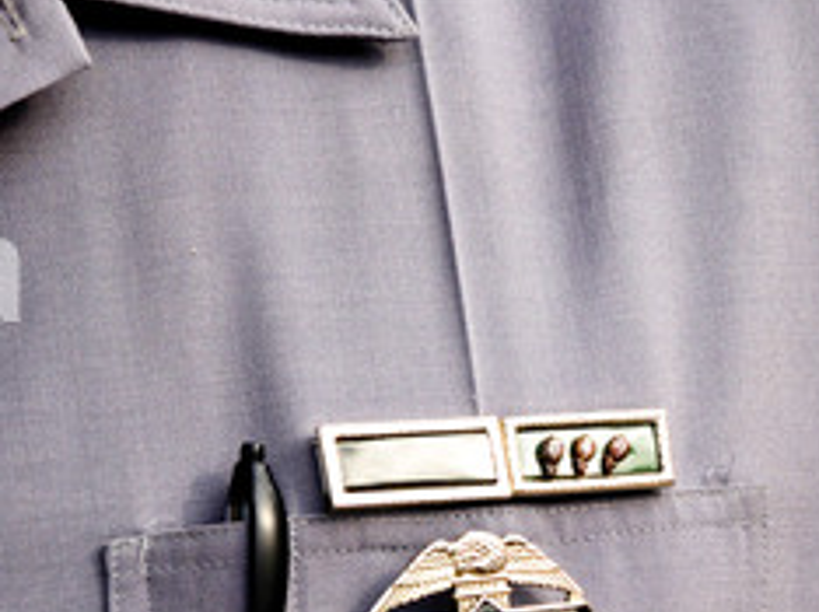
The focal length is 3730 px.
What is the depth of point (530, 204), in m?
0.719
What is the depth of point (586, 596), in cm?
70.9
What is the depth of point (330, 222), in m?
0.695
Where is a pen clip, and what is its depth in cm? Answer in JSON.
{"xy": [260, 564], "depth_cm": 67.4}
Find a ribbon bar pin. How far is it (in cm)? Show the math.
Position in the image: (491, 459)
Edge pixels: (323, 470), (670, 449)
Span in the image = √((670 − 323)² + (470 − 449)²) = 348 px
Physical span ≈ 6.5 cm
Depth = focal length × physical span ÷ span in the image = 3730 × 6.5 ÷ 348 = 69.7 cm
